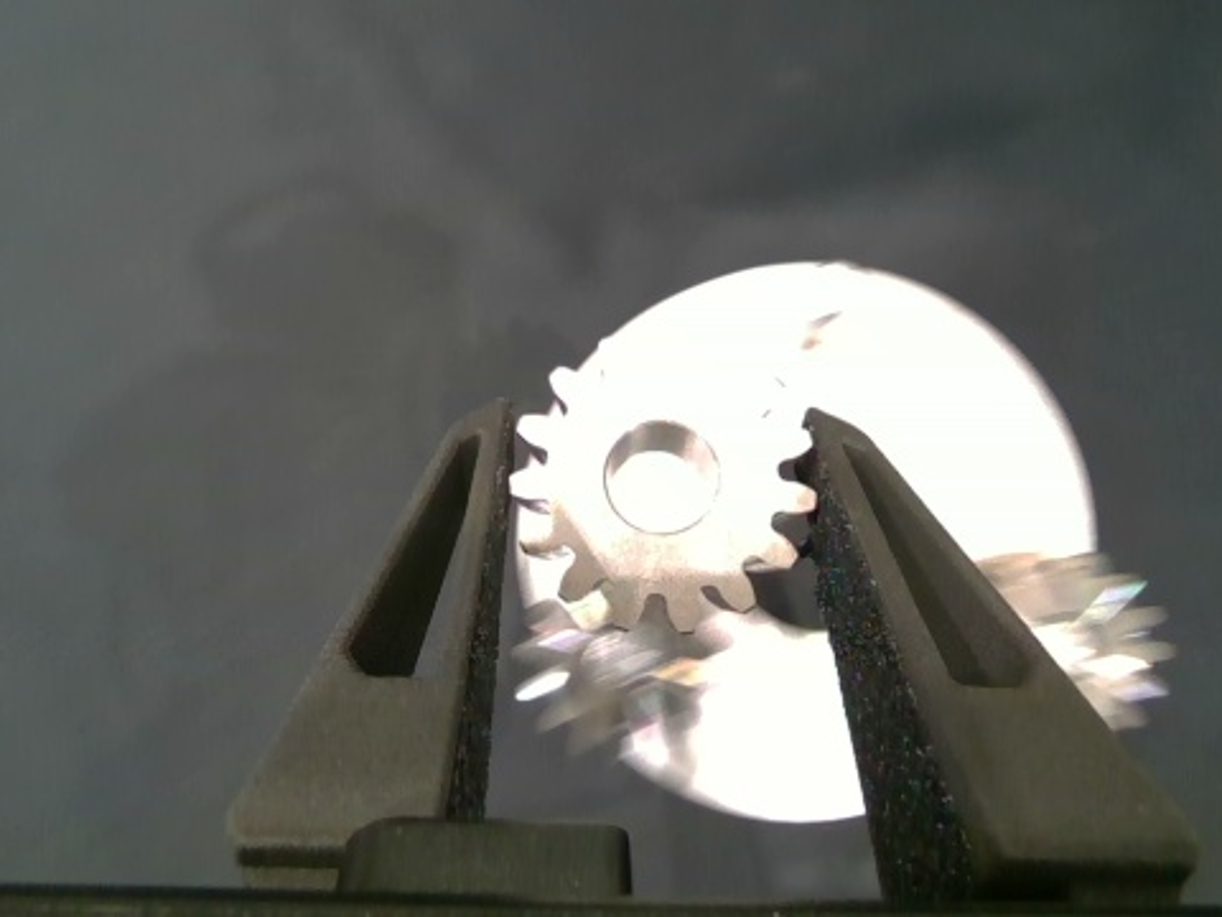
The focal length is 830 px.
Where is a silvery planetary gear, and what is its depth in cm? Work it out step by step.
Position in the image: (658, 497)
Endpoints: (515, 495), (812, 503)
Apparent size = √((812 − 515)² + (503 − 495)²) = 297 px
Physical size ≈ 3.9 cm
Distance = focal length × physical size ÷ apparent size = 830 × 3.9 ÷ 297 = 10.9 cm
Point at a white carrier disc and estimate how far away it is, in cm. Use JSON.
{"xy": [917, 383], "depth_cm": 21.5}
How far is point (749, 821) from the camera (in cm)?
20.6
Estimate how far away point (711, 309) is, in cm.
21.8
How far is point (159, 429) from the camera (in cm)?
21.7
